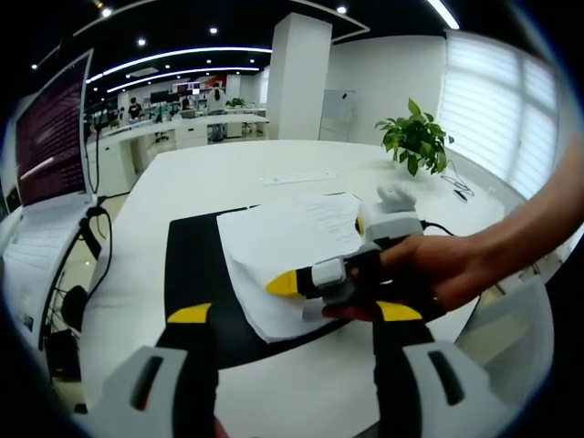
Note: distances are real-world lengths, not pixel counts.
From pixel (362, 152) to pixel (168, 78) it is 679 cm.
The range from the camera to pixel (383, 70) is 207 cm.
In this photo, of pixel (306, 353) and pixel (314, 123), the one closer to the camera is pixel (306, 353).
